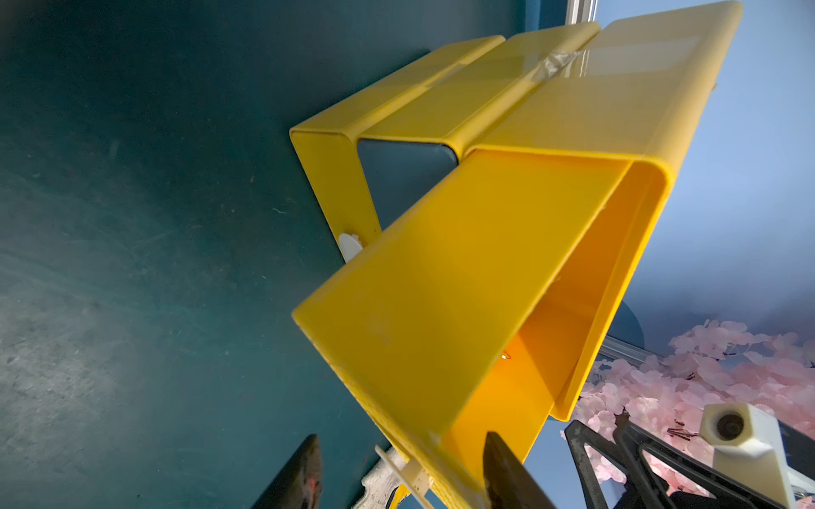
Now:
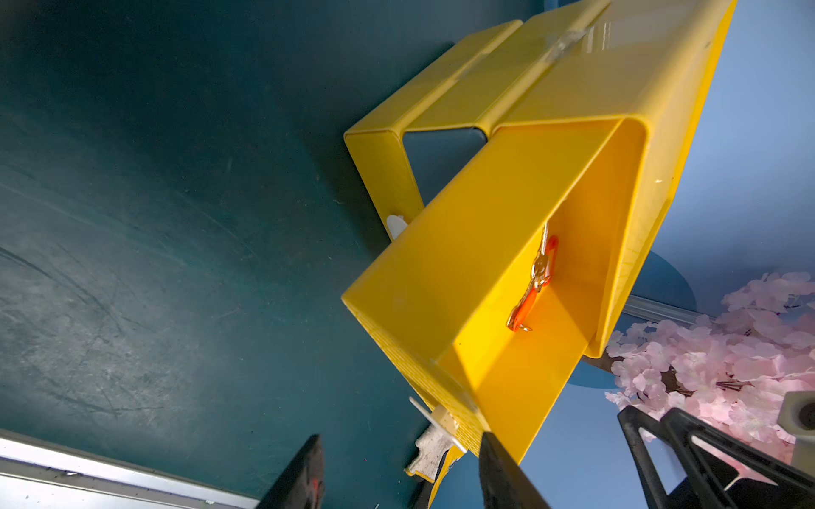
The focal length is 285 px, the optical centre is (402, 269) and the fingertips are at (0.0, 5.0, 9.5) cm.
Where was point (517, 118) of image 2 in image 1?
[497, 141]
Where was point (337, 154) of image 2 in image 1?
[280, 153]
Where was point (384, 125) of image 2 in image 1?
[336, 126]
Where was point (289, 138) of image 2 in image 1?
[212, 125]
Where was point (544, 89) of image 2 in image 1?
[529, 112]
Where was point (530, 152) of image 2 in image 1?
[517, 187]
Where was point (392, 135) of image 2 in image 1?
[344, 139]
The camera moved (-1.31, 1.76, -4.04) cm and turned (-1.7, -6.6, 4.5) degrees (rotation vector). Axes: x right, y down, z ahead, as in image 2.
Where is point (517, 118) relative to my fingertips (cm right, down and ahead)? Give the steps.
In image 1: (497, 141)
Lens distortion: small
With the camera's turn undone = (497, 141) rotated by (1.7, 6.6, -4.5) degrees = (525, 116)
Shift in x = 525 - 517 = 8 px, too small to triangulate
Estimated depth ≈ 15.7 cm
Right of the camera ≈ 6.4 cm
Down from the camera ≈ -7.8 cm
From the fingertips = (right, down, depth) - fingertips = (6.4, -7.8, 15.7) - (0.0, 5.0, 9.5) = (6.4, -12.8, 6.2) cm
If I closed now, would that point be between the fingertips? no
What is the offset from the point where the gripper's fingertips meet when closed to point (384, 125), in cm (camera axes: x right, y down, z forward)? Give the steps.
In image 1: (336, 126)
Lens distortion: small
With the camera's turn undone = (336, 126) rotated by (1.7, 6.6, -4.5) degrees = (358, 123)
Shift in x = 358 - 384 = -26 px
Pixels from centre = 358 - 402 = -44 px
Depth = (focal length × move right - pixels from centre × move ahead) / shift = (285 × (-1.31) - (-44) × (-4.04)) / (-26) = (-373.35 - 177.76) / (-26) = -551.11 / (-26) = 21.2 cm
Right of the camera ≈ -1.4 cm
Down from the camera ≈ -10.1 cm
From the fingertips = (right, down, depth) - fingertips = (-1.4, -10.1, 21.2) - (0.0, 5.0, 9.5) = (-1.4, -15.1, 11.7) cm
If I closed now, would that point be between the fingertips? no
